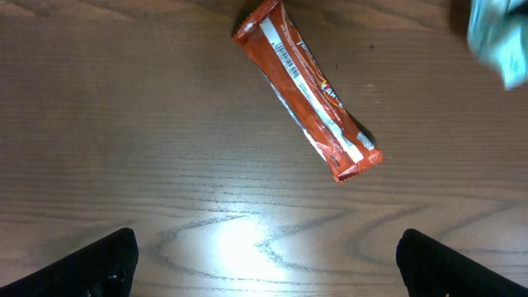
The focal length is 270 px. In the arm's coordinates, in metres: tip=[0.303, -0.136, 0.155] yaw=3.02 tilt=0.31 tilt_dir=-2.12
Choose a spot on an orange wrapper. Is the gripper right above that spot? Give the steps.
Orange wrapper: pixel (268, 37)
Spot straight below the gripper: (241, 155)
Error right in the image ≈ 0.023 m
Error up in the image ≈ 0.105 m
Image right, in the arm's axes = (cos(yaw), sin(yaw)) = (cos(3.02), sin(3.02)) = (-0.993, 0.121)
Image up, in the arm's axes = (-sin(yaw), cos(yaw)) = (-0.121, -0.993)
Move = error right × image right + error up × image up = 0.023 × (-0.993, 0.121) + 0.105 × (-0.121, -0.993) = (-0.036, -0.101) m
New position = tip + move = (0.303, -0.136) + (-0.036, -0.101) = (0.267, -0.237) m
Distance to move = √((-0.036)² + (-0.101)²) = 0.107 m
Lined up (within 0.02 m)? 0.107 ≥ 0.02, so no
